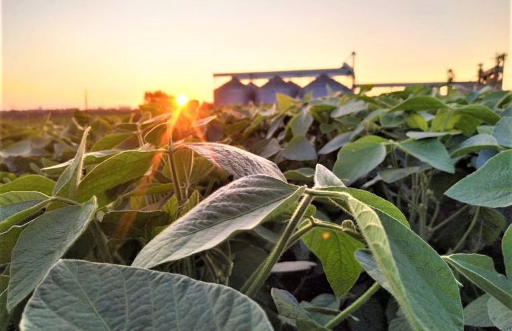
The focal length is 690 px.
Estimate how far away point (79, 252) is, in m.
0.393
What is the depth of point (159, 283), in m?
0.376
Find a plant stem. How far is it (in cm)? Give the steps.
Position in the image: (279, 247)
Edge pixels: (248, 296), (310, 196)
Span in pixels = sqrt((310 - 248)^2 + (296 - 196)^2) = 118 px
Actual span: about 6.6 cm
Distance from the camera = focal length * actual span / span in pixels = 690 * 6.6 / 118 = 38.6 cm
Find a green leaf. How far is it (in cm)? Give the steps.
Position in the image: (220, 218)
Edge pixels: (134, 262), (303, 187)
Span in pixels = sqrt((303 - 134)^2 + (262 - 187)^2) = 185 px
Actual span: about 10.3 cm
Distance from the camera = focal length * actual span / span in pixels = 690 * 10.3 / 185 = 38.4 cm
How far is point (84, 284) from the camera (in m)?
0.376
